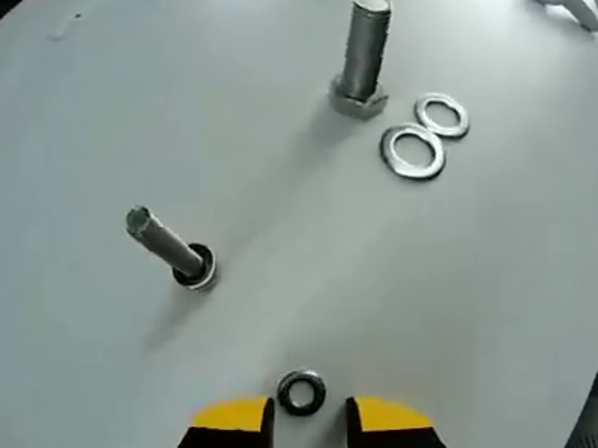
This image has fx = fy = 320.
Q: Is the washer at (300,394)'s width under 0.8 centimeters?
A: no
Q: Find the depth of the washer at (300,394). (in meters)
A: 0.125 meters
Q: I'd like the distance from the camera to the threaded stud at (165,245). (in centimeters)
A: 9.6 centimeters
